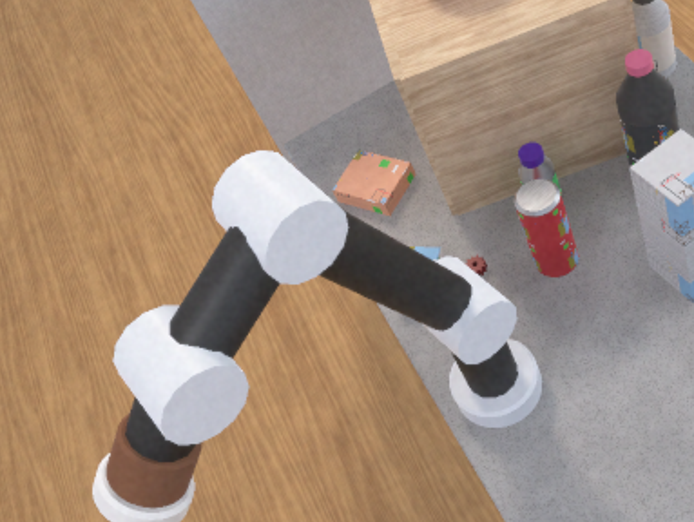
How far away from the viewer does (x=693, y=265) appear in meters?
1.134

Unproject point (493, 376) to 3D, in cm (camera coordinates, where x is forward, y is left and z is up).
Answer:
(113.0, -15.8, -12.3)

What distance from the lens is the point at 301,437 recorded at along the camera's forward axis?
2.027m

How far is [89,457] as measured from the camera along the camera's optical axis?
217.1 centimetres

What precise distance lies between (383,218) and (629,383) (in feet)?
1.358

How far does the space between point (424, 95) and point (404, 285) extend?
33.1 centimetres

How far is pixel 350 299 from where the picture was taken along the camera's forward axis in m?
2.175

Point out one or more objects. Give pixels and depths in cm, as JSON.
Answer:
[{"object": "bottle", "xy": [653, 26], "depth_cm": 131.4}, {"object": "box", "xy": [687, 214], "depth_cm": 106.5}]

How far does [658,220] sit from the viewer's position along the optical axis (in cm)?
111.4

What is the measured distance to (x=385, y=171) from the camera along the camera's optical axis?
1423mm

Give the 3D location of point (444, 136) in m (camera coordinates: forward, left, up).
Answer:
(1.257, -0.118, 0.149)

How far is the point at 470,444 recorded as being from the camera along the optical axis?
1.182 metres

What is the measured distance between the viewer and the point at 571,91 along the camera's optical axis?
123.6 centimetres

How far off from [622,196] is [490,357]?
33.2 cm

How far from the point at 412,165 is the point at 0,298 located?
4.758 feet
